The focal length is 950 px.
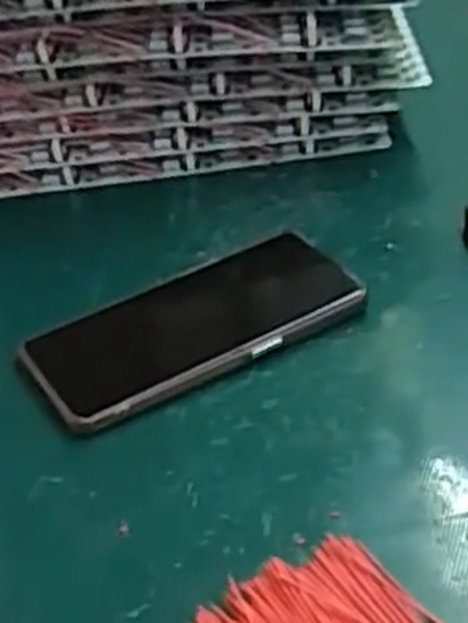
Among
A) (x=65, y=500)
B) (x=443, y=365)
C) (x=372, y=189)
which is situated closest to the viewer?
(x=65, y=500)

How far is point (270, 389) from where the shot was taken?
44.6 centimetres

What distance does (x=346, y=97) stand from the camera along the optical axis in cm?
59.2

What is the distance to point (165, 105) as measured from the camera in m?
0.594

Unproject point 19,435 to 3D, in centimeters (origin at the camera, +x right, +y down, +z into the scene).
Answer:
(-9.8, 5.7, 43.9)

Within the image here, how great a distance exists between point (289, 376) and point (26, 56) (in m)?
0.253

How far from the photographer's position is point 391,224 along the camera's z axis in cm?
54.1

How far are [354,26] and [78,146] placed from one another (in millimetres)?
177

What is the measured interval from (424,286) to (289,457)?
0.477ft

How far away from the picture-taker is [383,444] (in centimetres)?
40.3

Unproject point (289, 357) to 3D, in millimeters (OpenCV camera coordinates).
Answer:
(27, 22, 461)

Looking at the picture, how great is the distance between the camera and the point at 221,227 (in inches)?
22.07

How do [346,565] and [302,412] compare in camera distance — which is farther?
[302,412]

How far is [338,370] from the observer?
0.451 metres

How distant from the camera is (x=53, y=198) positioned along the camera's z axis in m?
0.620

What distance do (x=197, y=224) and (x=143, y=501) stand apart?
0.729 feet

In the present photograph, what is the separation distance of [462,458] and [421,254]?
0.520ft

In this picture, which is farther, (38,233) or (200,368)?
(38,233)

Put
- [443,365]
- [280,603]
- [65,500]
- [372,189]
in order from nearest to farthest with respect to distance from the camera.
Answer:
1. [280,603]
2. [65,500]
3. [443,365]
4. [372,189]

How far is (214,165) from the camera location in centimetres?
61.5

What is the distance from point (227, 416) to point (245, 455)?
3.0cm

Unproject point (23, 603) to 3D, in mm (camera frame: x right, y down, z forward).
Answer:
(-81, 111, 356)

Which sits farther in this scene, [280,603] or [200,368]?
[200,368]
